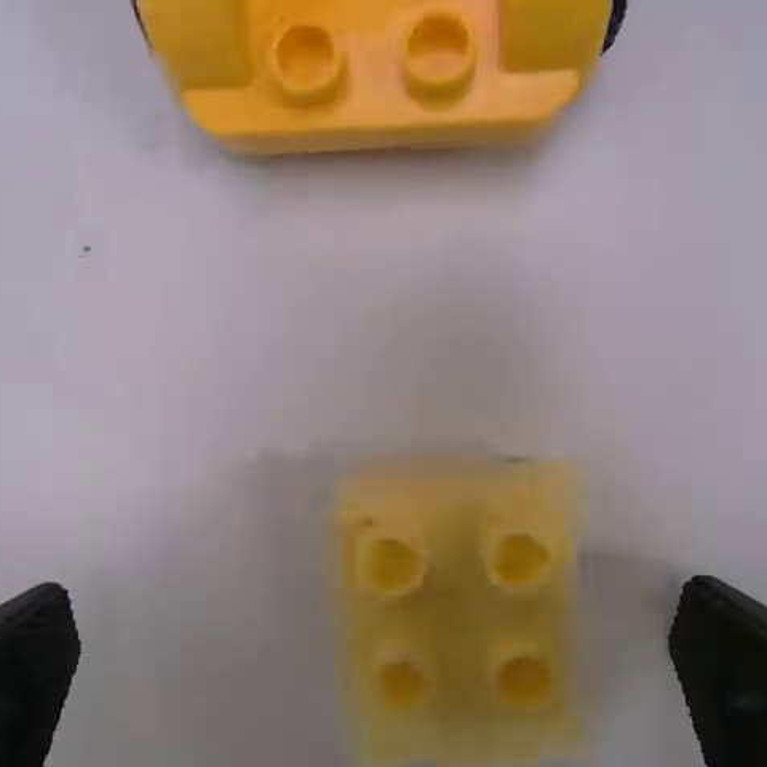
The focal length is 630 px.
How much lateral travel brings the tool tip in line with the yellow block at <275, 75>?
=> 0.5 in left
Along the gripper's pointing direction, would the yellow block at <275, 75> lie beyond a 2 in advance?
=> no
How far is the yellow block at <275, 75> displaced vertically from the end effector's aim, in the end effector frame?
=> 2.9 in up
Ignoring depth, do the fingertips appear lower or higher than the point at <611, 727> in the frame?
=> higher
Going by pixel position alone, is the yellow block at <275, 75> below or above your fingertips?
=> above
